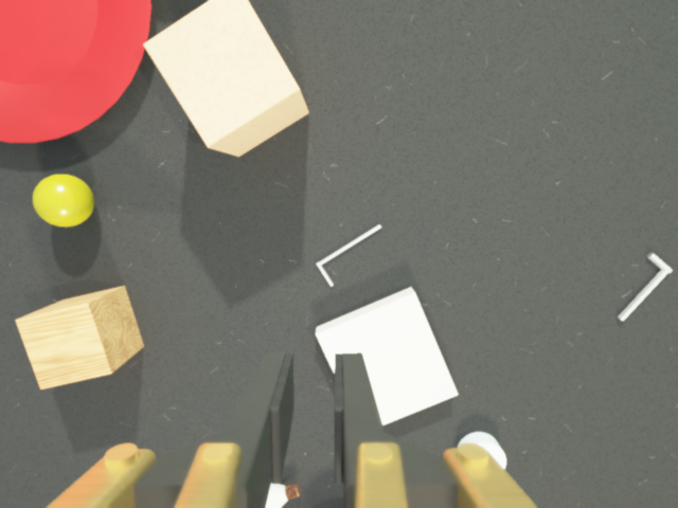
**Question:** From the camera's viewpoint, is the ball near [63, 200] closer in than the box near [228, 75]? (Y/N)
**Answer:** N

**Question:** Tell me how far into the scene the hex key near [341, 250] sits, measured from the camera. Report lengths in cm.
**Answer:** 38.4

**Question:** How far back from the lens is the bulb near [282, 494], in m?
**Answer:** 0.404

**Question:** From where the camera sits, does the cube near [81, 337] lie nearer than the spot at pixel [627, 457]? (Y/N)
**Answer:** Y

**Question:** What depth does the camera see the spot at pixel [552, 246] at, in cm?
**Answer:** 38.7

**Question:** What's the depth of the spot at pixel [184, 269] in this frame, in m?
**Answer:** 0.389

